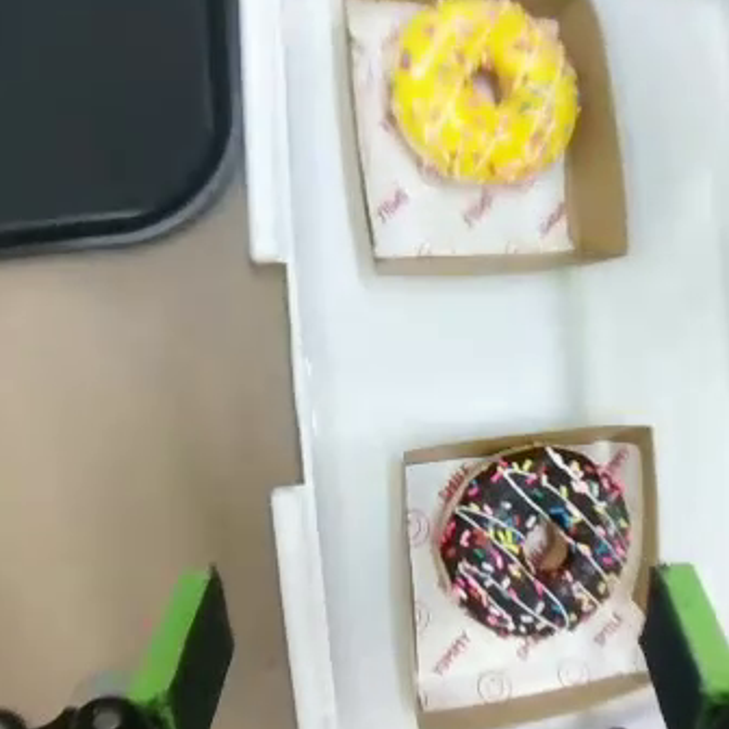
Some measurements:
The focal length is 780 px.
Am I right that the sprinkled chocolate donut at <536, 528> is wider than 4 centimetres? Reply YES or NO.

YES

